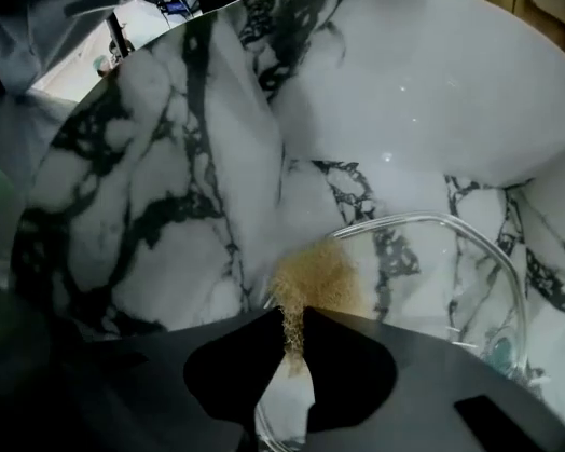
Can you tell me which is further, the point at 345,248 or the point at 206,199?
the point at 345,248

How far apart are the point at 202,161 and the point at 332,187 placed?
13.3 cm

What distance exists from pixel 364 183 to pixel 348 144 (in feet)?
0.15

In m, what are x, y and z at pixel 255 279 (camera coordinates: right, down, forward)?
(-0.025, 0.049, 0.144)

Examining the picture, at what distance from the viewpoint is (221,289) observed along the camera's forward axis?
4.11 inches

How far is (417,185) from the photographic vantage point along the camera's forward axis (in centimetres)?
14.2

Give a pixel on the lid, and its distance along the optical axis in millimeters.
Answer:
(430, 273), 112 millimeters

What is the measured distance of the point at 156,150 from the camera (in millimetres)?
56

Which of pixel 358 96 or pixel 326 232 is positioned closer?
pixel 358 96

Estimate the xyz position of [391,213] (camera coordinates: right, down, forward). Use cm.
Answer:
(10.9, -1.3, 14.2)

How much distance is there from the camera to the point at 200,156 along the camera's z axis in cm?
7.7

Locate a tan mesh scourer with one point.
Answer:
(312, 277)

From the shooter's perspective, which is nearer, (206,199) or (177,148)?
(177,148)

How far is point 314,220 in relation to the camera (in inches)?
6.41

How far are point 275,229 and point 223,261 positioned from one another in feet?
0.25

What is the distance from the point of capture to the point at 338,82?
95 millimetres

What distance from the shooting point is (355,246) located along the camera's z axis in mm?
143

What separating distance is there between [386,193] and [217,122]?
16.4 centimetres

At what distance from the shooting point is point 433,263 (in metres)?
0.11
